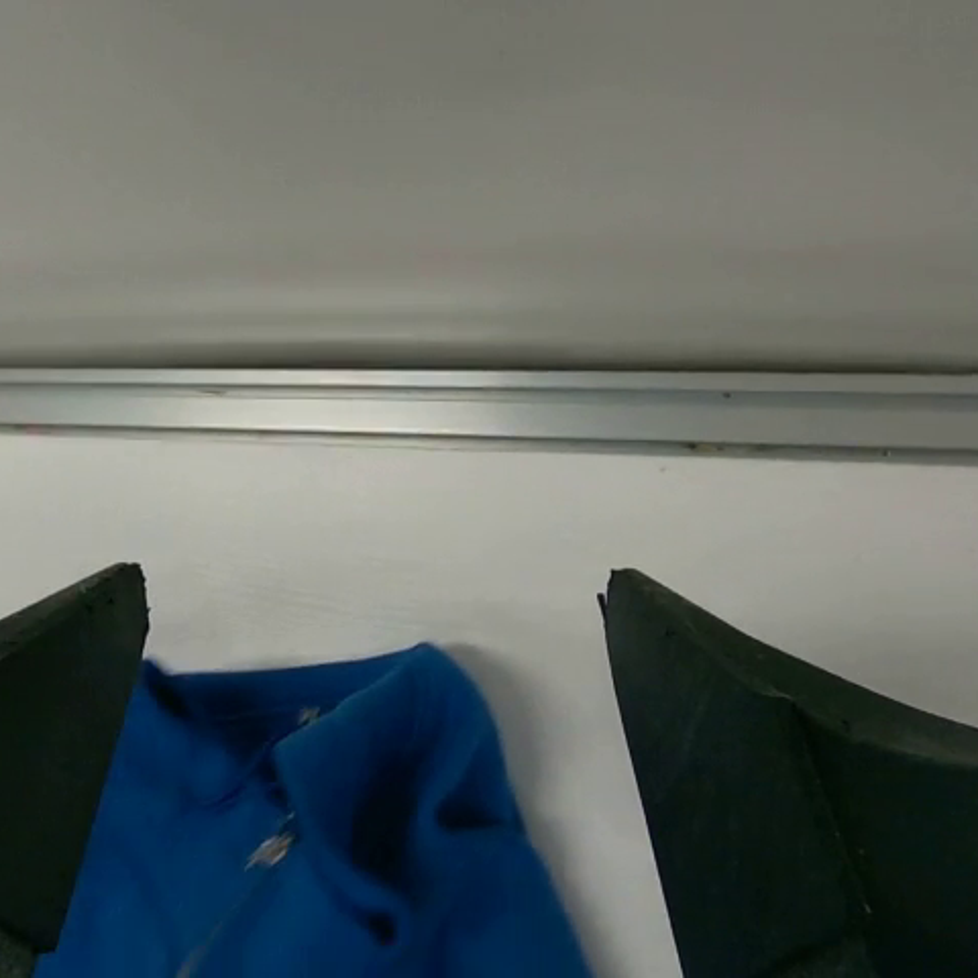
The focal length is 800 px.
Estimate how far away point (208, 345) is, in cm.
45.8
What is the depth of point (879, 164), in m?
0.261
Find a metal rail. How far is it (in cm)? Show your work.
Position in the image: (386, 404)
Edge pixels: (384, 437), (385, 371)
Size in the image = √((385 - 384)² + (437 - 371)²) = 66 px
Real size ≈ 3.9 cm
Depth = focal length × real size / size in the image = 800 × 3.9 / 66 = 47.3 cm
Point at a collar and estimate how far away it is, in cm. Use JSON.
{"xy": [324, 805], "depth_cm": 30.0}
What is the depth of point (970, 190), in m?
0.268
